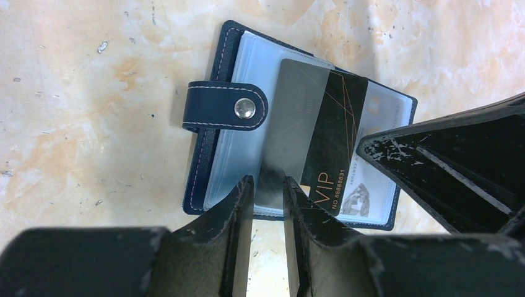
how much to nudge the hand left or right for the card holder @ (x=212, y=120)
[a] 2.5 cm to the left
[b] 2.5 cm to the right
a
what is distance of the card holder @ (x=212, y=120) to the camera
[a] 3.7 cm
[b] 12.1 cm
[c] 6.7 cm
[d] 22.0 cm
b
